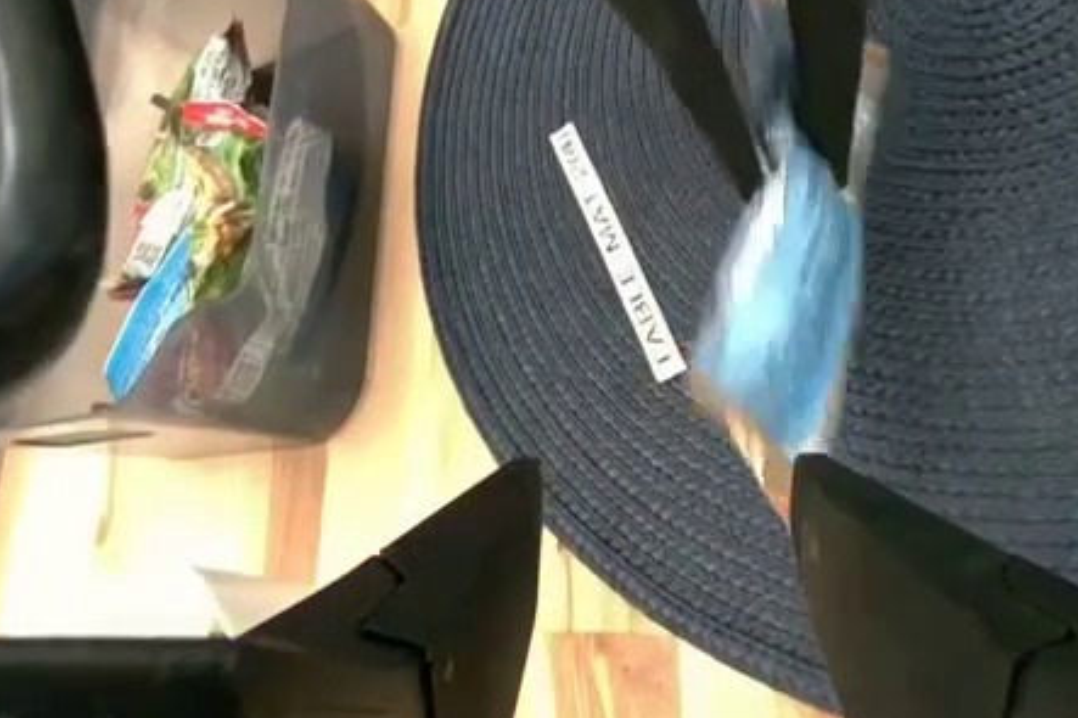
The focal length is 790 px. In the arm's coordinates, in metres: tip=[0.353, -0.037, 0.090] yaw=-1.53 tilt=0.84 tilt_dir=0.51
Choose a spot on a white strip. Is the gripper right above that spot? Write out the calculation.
White strip: at (660, 351)
Where the gripper would land: (825, 570)
Offset right in the image ≈ -0.039 m
Offset up in the image ≈ 0.064 m
Image right, in the arm's axes = (cos(yaw), sin(yaw)) = (cos(-1.53), sin(-1.53)) = (0.041, -0.999)
Image up, in the arm's axes = (-sin(yaw), cos(yaw)) = (0.999, 0.041)
Move = offset right · image right + offset up · image up = -0.039 · (0.041, -0.999) + 0.064 · (0.999, 0.041) = (0.062, 0.042) m
Goal = tip + move = (0.353, -0.037) + (0.062, 0.042) = (0.415, 0.005) m
Length of the move = √(0.062² + 0.042²) = 0.075 m
Lined up (within 0.02 m)? 0.075 ≥ 0.02, so no
